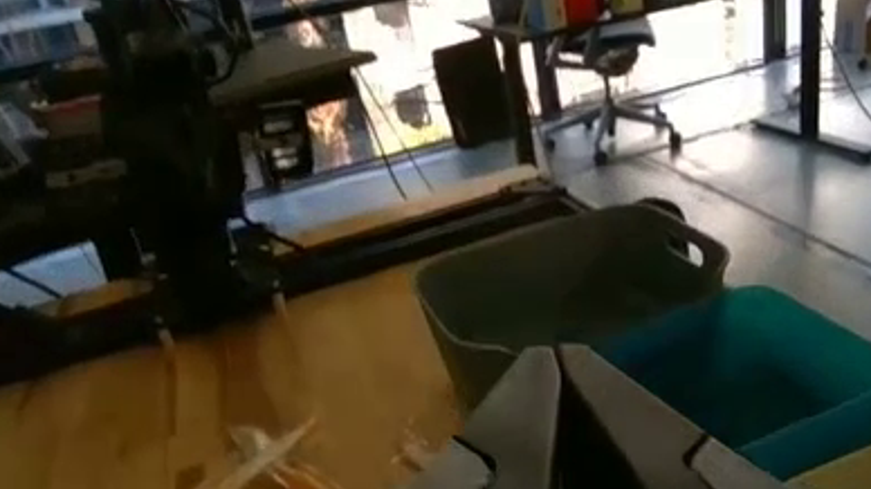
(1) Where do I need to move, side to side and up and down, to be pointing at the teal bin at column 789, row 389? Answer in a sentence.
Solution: Shift it 6.8 in to the right and 7.4 in down.
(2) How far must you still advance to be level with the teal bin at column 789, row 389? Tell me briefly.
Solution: Roughly 11.8 in.
